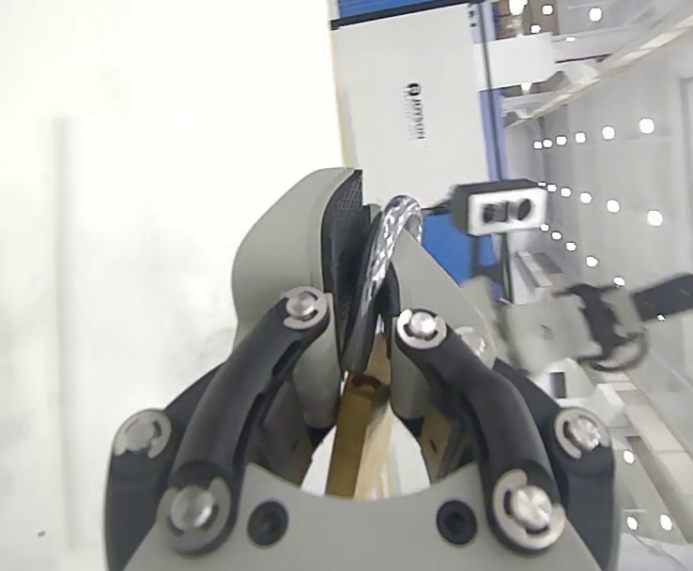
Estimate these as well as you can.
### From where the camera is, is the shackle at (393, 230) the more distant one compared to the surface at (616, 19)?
No

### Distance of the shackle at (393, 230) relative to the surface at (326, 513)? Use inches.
2.6 inches

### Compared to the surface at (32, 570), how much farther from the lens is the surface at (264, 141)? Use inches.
8.8 inches

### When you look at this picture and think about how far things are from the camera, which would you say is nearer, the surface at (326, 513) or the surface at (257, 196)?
The surface at (326, 513)

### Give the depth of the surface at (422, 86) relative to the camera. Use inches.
114.4 inches

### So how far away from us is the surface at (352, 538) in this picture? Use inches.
2.5 inches

